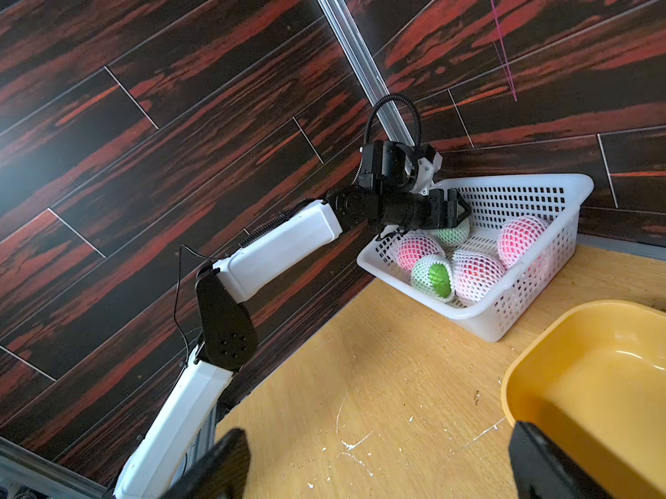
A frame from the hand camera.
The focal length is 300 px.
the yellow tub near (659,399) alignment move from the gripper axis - right by 259 mm; down by 136 mm
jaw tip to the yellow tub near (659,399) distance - 323 mm
